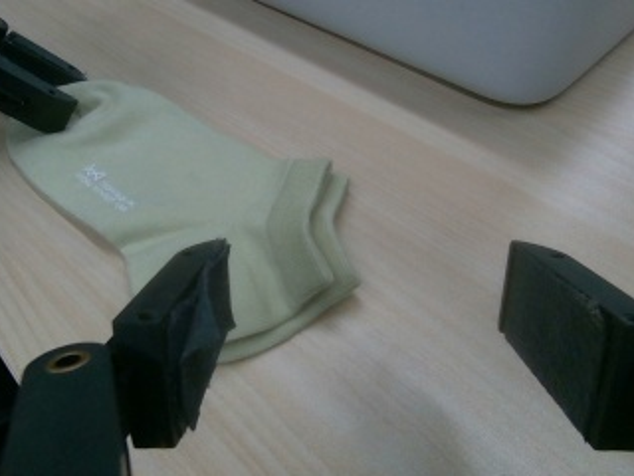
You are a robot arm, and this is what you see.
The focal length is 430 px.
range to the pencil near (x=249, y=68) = Not in the image.
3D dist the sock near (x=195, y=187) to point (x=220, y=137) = 1.3 inches.
